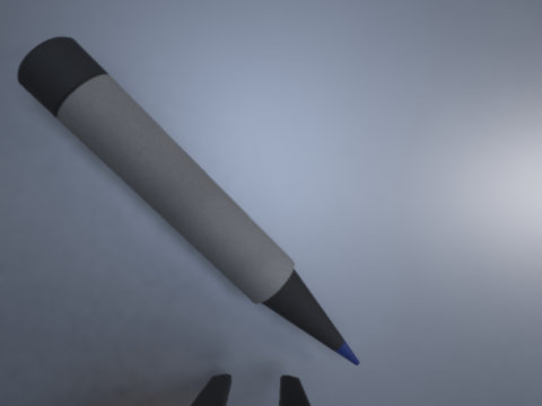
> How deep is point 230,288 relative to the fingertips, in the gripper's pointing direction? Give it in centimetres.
Estimated 1.1 centimetres.
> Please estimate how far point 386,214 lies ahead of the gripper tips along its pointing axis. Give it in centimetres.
Close to 2.9 centimetres.
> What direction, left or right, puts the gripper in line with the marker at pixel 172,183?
That's left.
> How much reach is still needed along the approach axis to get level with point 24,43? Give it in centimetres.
Something like 0.6 centimetres.
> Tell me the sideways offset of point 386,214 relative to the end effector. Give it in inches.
Something like 1.8 inches to the right.
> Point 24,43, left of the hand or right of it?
Easy: left.
